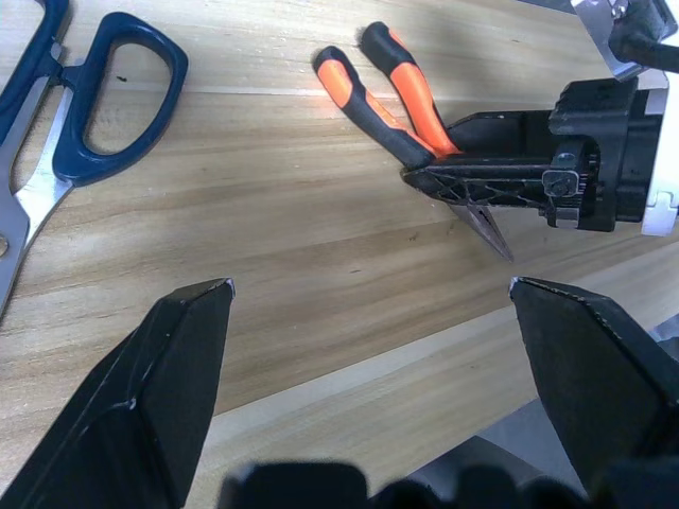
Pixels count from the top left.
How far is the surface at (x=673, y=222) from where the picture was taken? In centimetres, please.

approx. 16.6 cm

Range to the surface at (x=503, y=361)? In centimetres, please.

approx. 23.8 cm

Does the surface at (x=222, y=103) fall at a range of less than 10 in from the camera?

yes

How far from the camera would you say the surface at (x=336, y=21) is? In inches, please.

approx. 9.2 in

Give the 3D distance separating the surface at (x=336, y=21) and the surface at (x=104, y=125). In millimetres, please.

approx. 141 mm

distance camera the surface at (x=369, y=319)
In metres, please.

approx. 0.200 m

